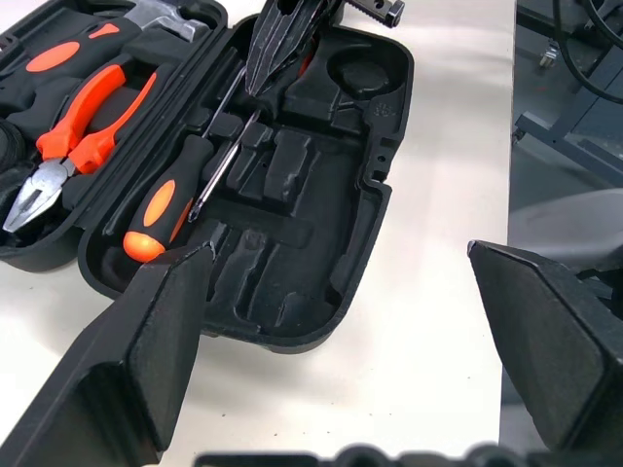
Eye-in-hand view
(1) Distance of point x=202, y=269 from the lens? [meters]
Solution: 0.097 m
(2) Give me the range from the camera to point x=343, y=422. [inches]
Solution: 7.1 in
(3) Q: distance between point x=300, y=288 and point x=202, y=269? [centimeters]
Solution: 11.3 cm
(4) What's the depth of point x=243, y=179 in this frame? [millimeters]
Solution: 230 mm
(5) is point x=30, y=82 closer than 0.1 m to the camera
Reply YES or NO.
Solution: NO
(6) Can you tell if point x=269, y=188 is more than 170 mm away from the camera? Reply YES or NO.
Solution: YES
